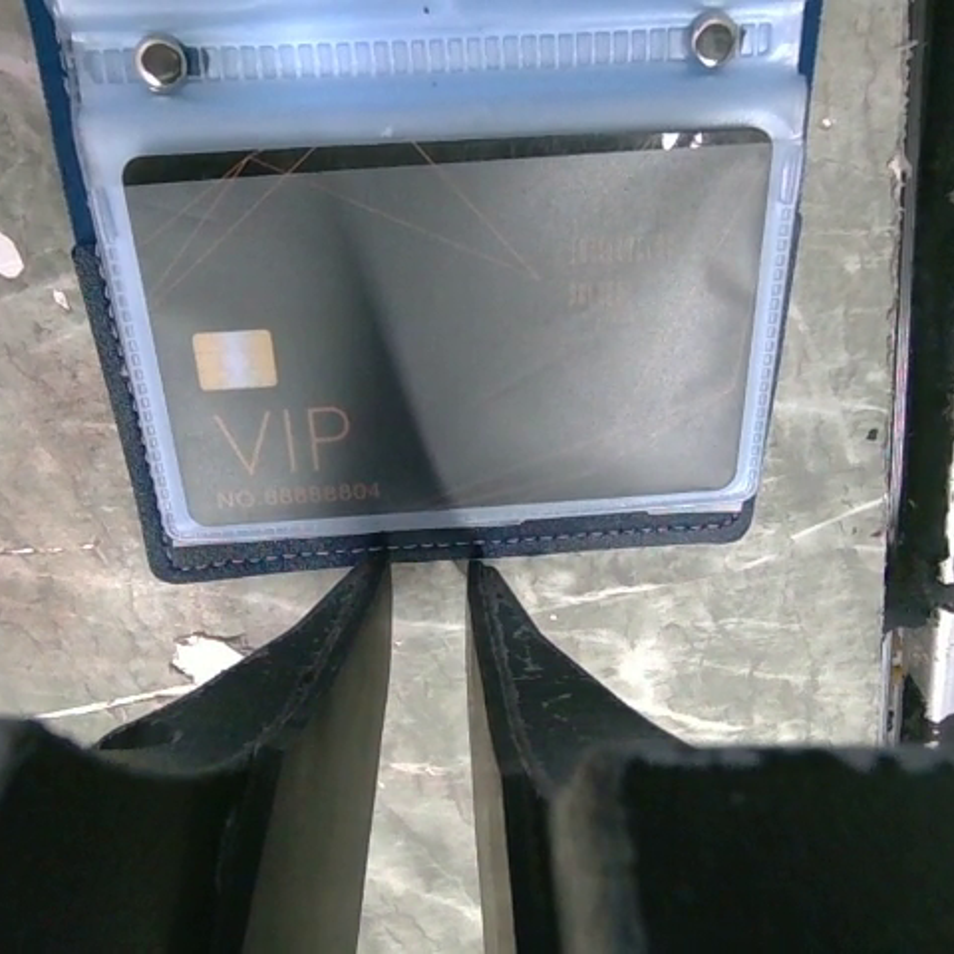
camera-to-black VIP card distance = 121 millimeters.
width of the black VIP card = 53 millimeters.
